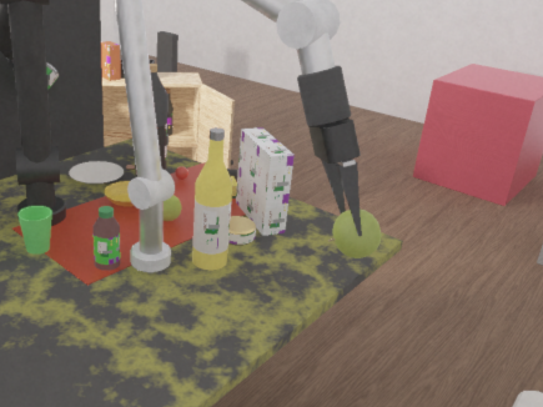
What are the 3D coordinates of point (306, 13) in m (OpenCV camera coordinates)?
(0.047, -0.264, 0.853)

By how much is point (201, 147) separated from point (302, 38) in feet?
6.80

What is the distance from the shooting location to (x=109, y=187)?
60.39 inches

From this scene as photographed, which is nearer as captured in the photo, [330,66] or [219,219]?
[330,66]

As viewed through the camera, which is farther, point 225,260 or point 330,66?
point 225,260

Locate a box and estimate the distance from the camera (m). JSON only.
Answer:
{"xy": [264, 180], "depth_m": 1.402}

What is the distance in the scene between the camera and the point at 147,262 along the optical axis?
1.24 meters

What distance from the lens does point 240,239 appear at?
138.6 cm

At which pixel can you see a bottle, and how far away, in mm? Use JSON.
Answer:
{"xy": [106, 240], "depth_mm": 1211}

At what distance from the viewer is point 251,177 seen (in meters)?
1.47

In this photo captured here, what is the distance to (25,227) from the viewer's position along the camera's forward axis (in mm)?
1233

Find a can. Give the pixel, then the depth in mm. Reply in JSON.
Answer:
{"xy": [241, 230], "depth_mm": 1389}

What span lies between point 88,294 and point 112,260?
9.8cm

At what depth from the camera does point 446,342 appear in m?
2.26

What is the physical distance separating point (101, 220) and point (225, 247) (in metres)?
0.27

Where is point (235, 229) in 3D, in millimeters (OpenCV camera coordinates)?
(-84, 58, 1392)

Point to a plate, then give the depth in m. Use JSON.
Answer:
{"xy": [96, 172], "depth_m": 1.666}

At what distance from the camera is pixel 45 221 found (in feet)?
4.07

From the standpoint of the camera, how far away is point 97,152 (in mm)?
1805

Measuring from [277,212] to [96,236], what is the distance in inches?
16.97
